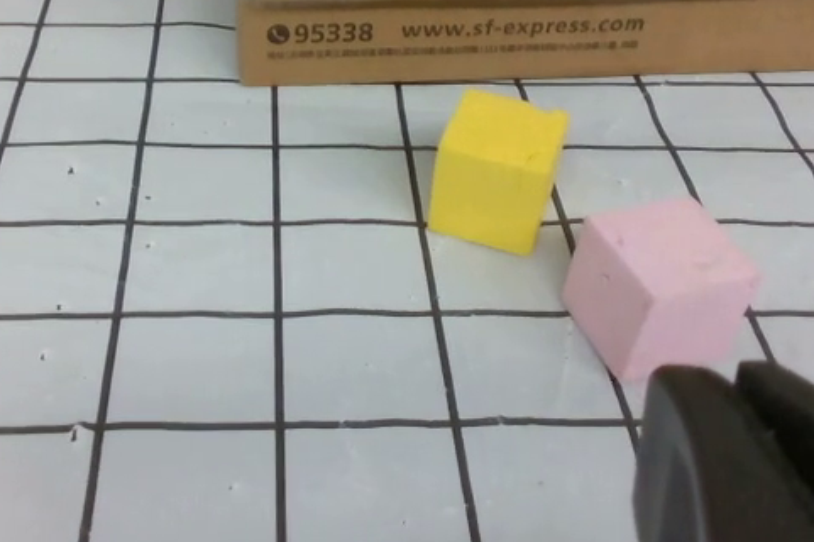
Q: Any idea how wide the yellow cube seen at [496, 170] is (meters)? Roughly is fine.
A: ~0.04 meters
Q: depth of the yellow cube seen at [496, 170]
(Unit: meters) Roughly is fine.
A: ~0.31 meters
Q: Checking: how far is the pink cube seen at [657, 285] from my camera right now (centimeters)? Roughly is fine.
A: ~27 centimeters
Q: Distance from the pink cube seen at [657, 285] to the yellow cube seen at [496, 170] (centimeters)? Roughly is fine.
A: ~6 centimeters
